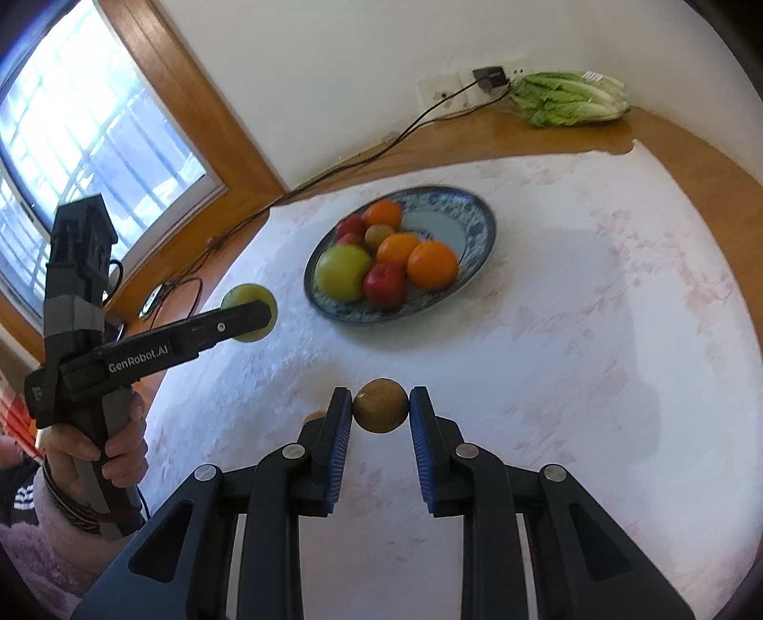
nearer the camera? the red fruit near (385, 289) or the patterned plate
The red fruit
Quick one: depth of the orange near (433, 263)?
Around 19.0 cm
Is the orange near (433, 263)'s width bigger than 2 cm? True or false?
True
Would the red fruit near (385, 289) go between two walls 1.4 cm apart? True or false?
False
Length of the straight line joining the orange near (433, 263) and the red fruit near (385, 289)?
Around 3.6 cm
